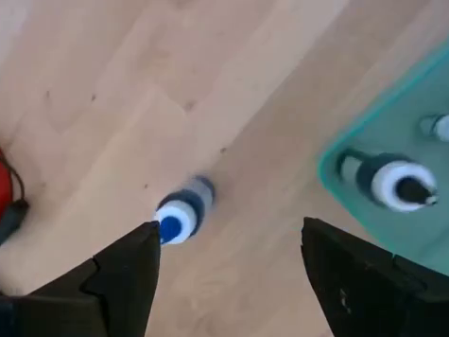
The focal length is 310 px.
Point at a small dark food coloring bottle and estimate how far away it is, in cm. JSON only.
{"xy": [393, 180], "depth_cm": 18.3}
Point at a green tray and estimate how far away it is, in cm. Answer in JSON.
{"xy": [444, 236], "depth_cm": 26.5}
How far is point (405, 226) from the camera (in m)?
0.270
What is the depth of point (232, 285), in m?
0.313
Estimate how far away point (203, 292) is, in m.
0.322
